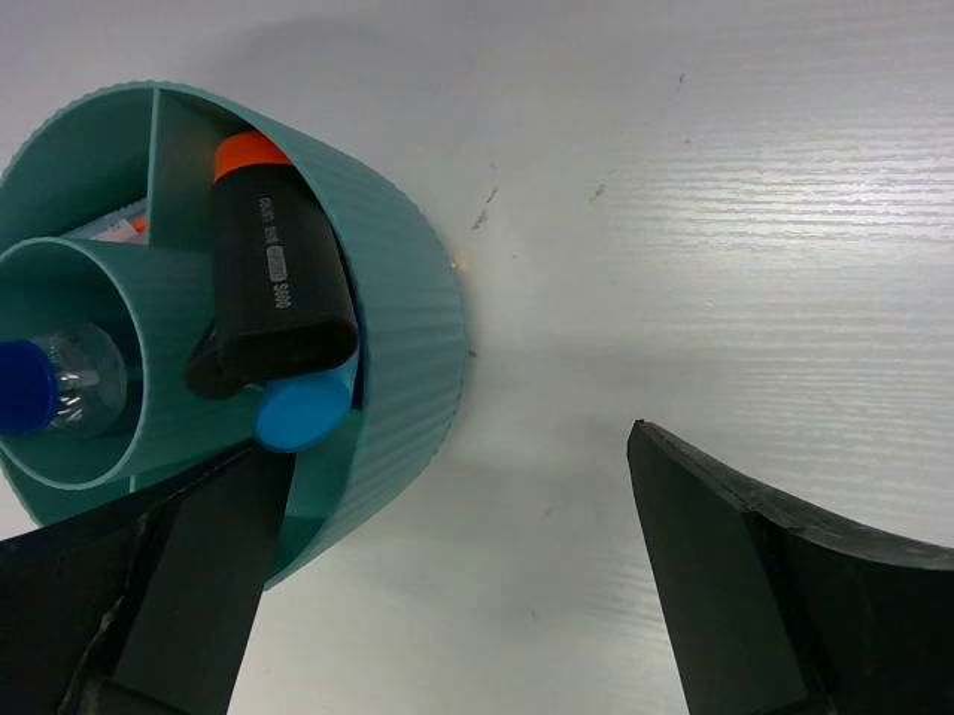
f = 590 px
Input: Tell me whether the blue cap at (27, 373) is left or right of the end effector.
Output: left
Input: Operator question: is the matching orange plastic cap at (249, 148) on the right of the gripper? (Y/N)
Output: N
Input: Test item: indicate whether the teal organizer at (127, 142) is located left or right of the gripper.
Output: left
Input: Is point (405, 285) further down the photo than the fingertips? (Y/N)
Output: N
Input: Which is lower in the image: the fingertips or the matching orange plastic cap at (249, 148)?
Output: the fingertips
